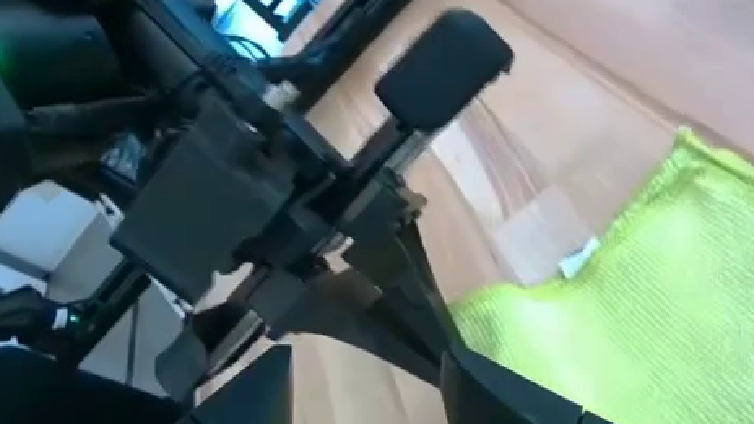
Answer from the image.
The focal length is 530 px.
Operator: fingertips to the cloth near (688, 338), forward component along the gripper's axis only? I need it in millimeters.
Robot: Approx. 85 millimeters.
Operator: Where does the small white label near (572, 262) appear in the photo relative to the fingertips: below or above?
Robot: Above.
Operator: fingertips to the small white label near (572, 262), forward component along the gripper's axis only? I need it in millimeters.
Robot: Approx. 141 millimeters.
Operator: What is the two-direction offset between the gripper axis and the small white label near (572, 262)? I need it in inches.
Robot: Right by 4.1 inches / down by 1.0 inches.
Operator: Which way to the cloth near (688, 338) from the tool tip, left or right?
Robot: Right.
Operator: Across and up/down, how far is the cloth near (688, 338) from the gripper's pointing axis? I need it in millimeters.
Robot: Right by 127 millimeters / down by 36 millimeters.
